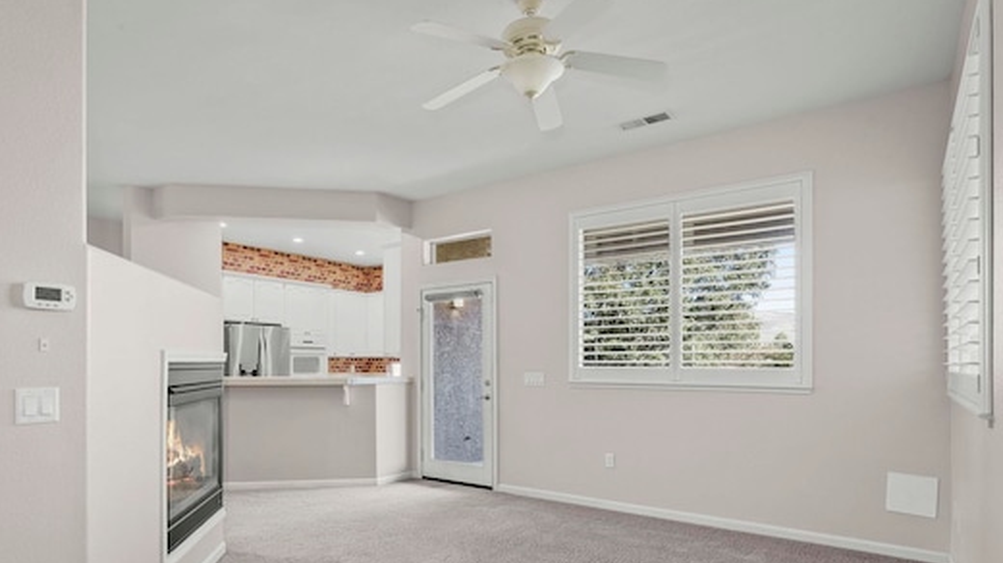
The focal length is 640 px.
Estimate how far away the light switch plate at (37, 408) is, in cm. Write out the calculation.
Opposite edges: (14, 405), (60, 405)
Actual span ≈ 15.2 cm
Apparent span = 60 − 14 = 46 px
Distance from the camera = focal length × actual span ÷ apparent span = 640 × 15.2 ÷ 46 = 211.5 cm
